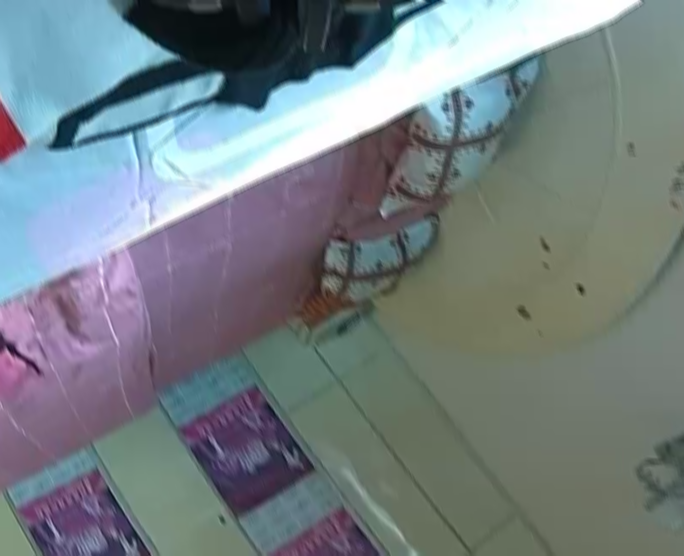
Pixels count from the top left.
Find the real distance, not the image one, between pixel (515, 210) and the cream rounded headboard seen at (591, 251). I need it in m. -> 0.27
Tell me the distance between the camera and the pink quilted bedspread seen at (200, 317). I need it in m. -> 1.72
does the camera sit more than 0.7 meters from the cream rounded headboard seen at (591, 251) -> yes
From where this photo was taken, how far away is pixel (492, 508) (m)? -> 2.72
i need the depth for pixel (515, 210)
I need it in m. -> 1.83
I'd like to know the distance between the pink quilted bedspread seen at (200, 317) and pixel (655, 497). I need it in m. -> 1.50
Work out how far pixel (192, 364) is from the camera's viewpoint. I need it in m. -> 2.06
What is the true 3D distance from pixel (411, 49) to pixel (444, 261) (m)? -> 1.73
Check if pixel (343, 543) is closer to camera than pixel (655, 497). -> no
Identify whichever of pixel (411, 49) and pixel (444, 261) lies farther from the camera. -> pixel (444, 261)
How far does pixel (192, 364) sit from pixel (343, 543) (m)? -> 1.09
